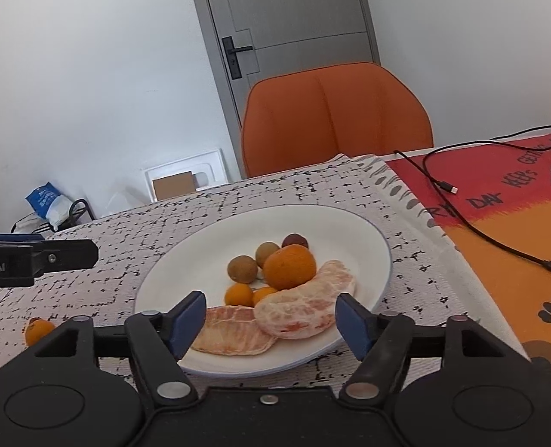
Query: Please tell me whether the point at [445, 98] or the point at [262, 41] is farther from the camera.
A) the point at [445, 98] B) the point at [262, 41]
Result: B
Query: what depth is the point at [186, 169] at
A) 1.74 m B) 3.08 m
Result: A
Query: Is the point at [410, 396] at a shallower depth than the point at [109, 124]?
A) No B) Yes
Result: B
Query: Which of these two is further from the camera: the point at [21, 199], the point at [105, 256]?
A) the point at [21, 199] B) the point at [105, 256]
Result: A
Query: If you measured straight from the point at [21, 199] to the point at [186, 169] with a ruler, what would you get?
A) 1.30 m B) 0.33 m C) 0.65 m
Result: A
